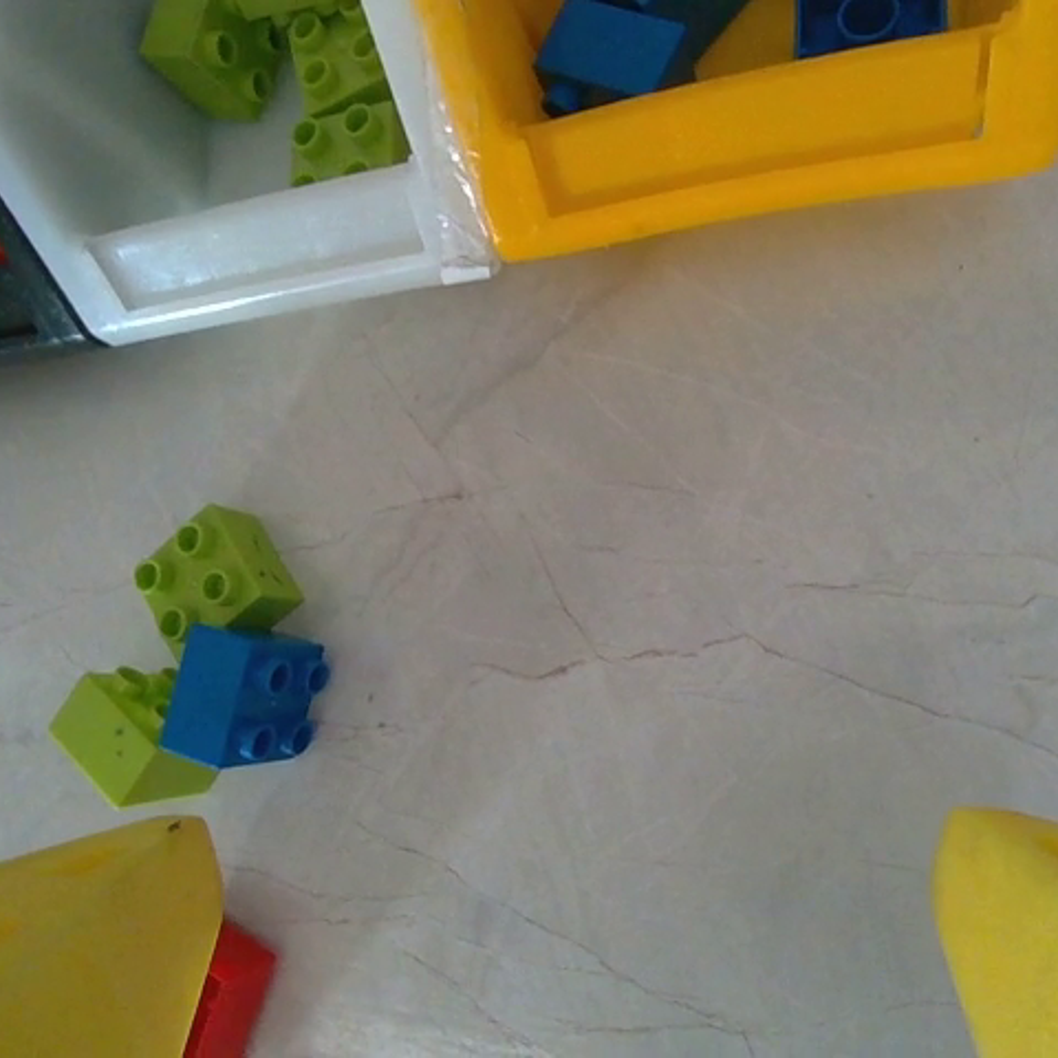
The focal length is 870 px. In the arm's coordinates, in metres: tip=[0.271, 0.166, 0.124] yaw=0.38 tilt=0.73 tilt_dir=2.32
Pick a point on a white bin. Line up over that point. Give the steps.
White bin: pixel (179, 263)
Going straight down, the gripper lands at: (720, 783)
Gap right in the picture ≈ -0.127 m
Gap up in the picture ≈ 0.130 m
Picture right, in the arm's axes = (cos(yaw), sin(yaw)) = (cos(0.38), sin(0.38)) = (0.929, 0.371)
Picture up, in the arm's axes = (-sin(yaw), cos(yaw)) = (-0.371, 0.929)
Move = gap right · picture right + gap up · picture up = -0.127 · (0.929, 0.371) + 0.130 · (-0.371, 0.929) = (-0.166, 0.074) m
New position = tip + move = (0.271, 0.166) + (-0.166, 0.074) = (0.105, 0.240) m
Length of the move = √((-0.166)² + 0.074²) = 0.182 m
Already lined up (within 0.02 m)? 0.182 ≥ 0.02, so no
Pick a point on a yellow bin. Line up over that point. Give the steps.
Yellow bin: pixel (953, 109)
Going straight down, the gripper lands at: (720, 783)
Gap right in the picture ≈ 0.058 m
Gap up in the picture ≈ 0.129 m
Picture right, in the arm's axes = (cos(yaw), sin(yaw)) = (cos(0.38), sin(0.38)) = (0.929, 0.371)
Picture up, in the arm's axes = (-sin(yaw), cos(yaw)) = (-0.371, 0.929)
Move = gap right · picture right + gap up · picture up = 0.058 · (0.929, 0.371) + 0.129 · (-0.371, 0.929) = (0.006, 0.141) m
New position = tip + move = (0.271, 0.166) + (0.006, 0.141) = (0.277, 0.307) m
Length of the move = √(0.006² + 0.141²) = 0.141 m
Already lined up (within 0.02 m)? 0.141 ≥ 0.02, so no
